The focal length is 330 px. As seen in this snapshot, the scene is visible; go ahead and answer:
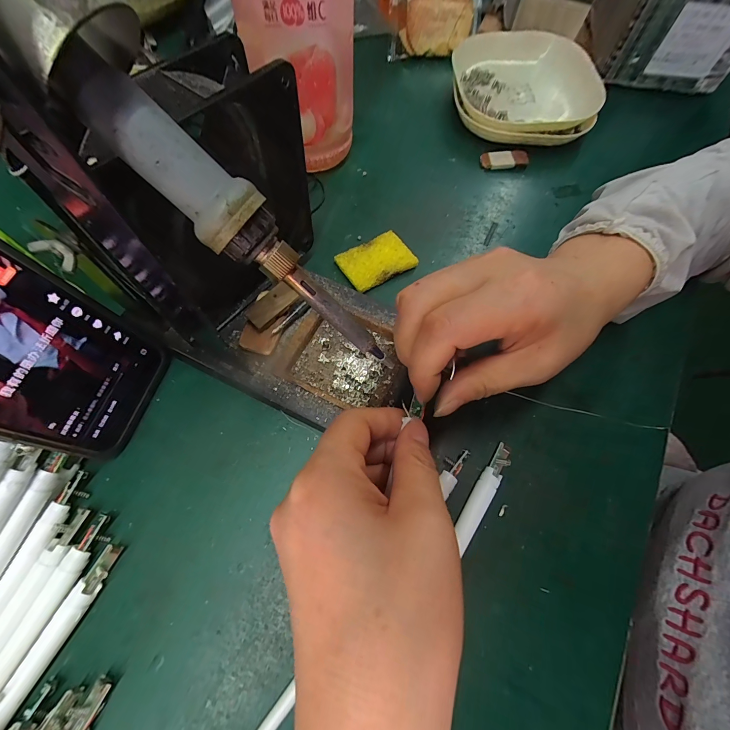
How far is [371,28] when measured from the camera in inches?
15.96

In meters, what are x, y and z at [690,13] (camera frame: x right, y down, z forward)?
(0.325, -0.351, 0.332)

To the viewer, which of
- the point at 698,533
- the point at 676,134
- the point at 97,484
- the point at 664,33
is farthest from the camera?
the point at 676,134

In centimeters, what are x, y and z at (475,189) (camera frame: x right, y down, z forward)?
(10.2, -16.2, 30.9)

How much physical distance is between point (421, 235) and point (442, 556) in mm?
245

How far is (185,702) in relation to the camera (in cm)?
16.3

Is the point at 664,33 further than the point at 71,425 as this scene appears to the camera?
Yes

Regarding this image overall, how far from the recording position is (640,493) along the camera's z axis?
210 millimetres

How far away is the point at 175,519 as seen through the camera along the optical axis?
7.65 inches

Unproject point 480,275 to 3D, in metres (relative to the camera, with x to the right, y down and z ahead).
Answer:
(0.053, -0.041, 0.154)

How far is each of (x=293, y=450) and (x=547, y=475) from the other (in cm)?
16.3

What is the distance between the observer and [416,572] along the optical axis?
108mm

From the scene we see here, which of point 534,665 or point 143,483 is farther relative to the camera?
point 143,483

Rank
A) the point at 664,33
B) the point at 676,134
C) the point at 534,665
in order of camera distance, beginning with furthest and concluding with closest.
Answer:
1. the point at 676,134
2. the point at 664,33
3. the point at 534,665

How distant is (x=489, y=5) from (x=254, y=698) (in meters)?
0.731

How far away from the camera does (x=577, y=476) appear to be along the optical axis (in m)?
0.214

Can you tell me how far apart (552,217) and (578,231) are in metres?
0.104

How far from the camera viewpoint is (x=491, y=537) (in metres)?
0.196

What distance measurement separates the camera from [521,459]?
216mm

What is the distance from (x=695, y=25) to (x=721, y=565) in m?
0.501

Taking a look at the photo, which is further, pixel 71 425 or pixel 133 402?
pixel 133 402

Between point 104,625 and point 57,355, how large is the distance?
0.469 feet

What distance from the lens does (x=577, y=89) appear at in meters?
0.344
